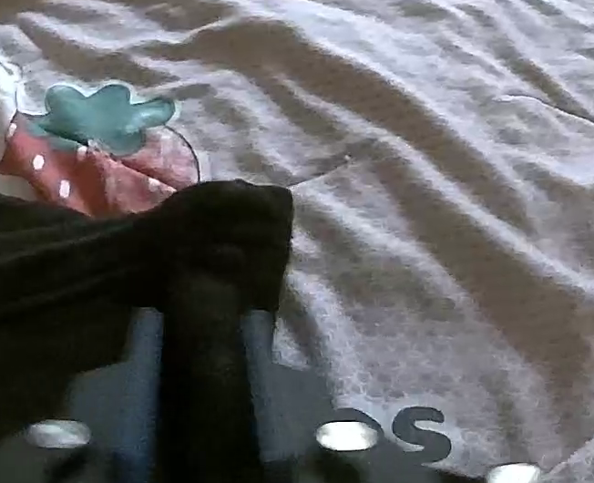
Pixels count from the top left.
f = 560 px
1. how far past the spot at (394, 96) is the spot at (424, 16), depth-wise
Just about 36 millimetres.
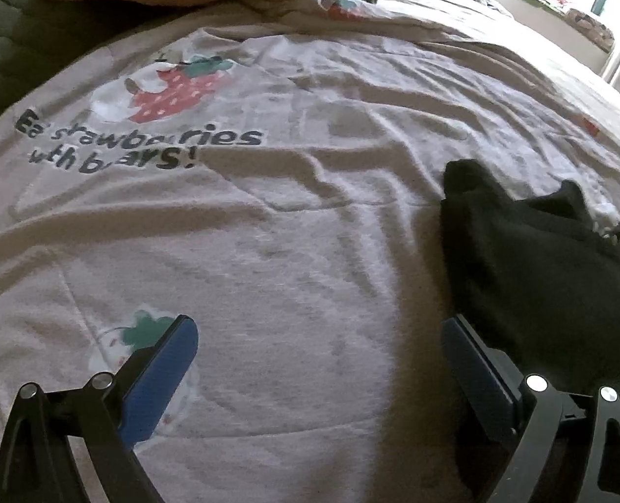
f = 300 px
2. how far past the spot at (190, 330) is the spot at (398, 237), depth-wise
Just about 70 millimetres.
